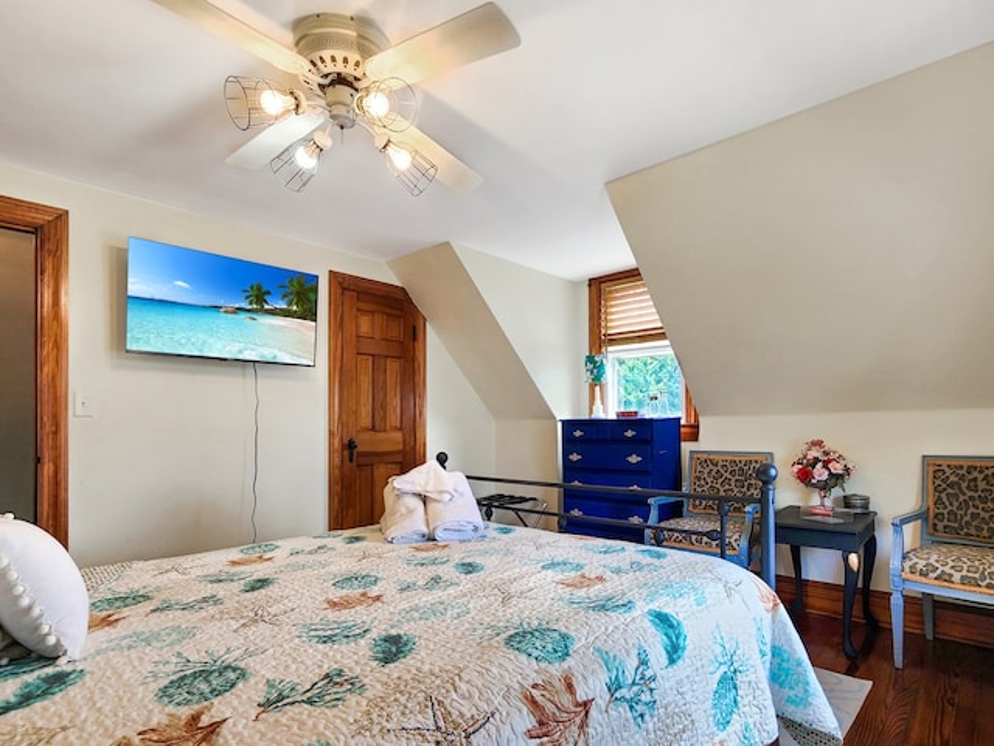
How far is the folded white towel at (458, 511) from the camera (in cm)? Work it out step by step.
Opposite edges: (454, 471), (454, 541)
Real span ≈ 27.7 cm
Apparent span = 541 - 471 = 70 px
Focal length ≈ 550 px
Distance = focal length * real span / apparent span = 550 * 27.7 / 70 = 217.6 cm
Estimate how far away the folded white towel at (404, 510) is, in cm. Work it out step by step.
Opposite edges: (394, 477), (394, 543)
Real span ≈ 26.1 cm
Apparent span = 543 - 477 = 66 px
Distance = focal length * real span / apparent span = 550 * 26.1 / 66 = 217.5 cm
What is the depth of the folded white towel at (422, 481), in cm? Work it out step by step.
Opposite edges: (391, 479), (456, 493)
Real span ≈ 27.3 cm
Apparent span = sqrt((456 - 391)^2 + (493 - 479)^2) = 66 px
Distance = focal length * real span / apparent span = 550 * 27.3 / 66 = 227.5 cm
